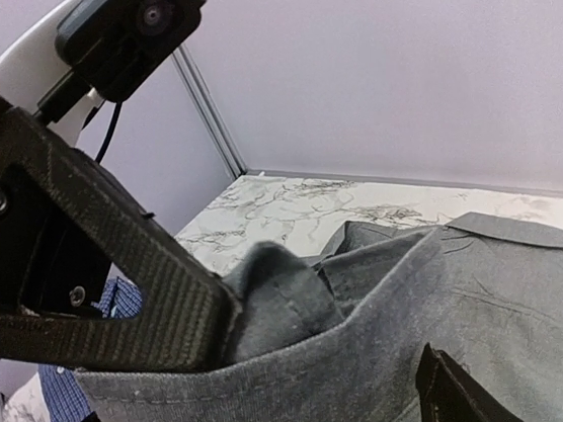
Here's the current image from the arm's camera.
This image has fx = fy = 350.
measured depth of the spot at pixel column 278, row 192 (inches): 25.3
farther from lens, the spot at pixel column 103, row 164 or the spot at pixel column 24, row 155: spot at pixel column 103, row 164
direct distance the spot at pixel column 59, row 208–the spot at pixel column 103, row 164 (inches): 23.6
